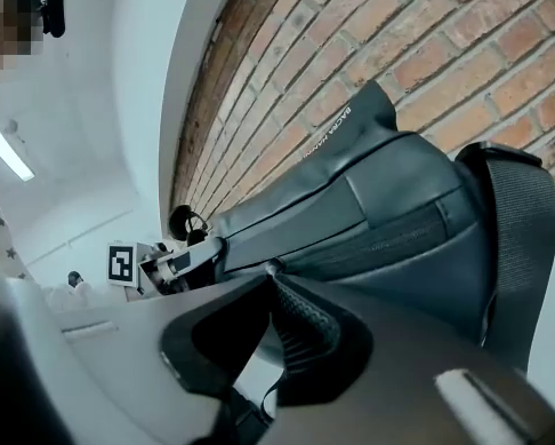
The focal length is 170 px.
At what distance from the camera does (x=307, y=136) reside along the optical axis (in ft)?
1.150

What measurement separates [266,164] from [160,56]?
48.9 centimetres

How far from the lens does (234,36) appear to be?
292mm

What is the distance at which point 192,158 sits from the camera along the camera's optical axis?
76.5 centimetres

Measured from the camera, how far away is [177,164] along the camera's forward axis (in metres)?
0.931

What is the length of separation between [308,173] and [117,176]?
336.8cm

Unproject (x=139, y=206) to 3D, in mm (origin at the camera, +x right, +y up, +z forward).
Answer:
(-2283, 189, 2418)

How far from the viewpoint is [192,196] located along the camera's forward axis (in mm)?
1008

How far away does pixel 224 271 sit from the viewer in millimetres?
233

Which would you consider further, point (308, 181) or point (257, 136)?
point (257, 136)

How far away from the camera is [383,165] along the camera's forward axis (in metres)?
0.080

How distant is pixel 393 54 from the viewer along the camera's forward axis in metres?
0.164

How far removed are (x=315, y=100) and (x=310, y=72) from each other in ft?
0.193

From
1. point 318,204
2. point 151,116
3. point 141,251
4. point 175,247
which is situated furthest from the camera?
point 175,247

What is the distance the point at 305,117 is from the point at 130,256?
41.2cm

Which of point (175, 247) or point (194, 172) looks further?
point (175, 247)

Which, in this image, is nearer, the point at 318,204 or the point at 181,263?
the point at 318,204

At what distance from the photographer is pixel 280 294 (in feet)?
0.339

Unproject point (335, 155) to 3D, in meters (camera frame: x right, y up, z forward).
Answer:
(0.039, 0.045, 0.107)

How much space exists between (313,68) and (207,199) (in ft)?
2.582

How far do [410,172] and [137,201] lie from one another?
3.322 meters

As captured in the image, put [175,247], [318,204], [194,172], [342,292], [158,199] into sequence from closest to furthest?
1. [342,292]
2. [318,204]
3. [194,172]
4. [158,199]
5. [175,247]

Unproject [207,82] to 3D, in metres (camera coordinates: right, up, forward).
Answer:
(-0.243, 0.464, 0.443)
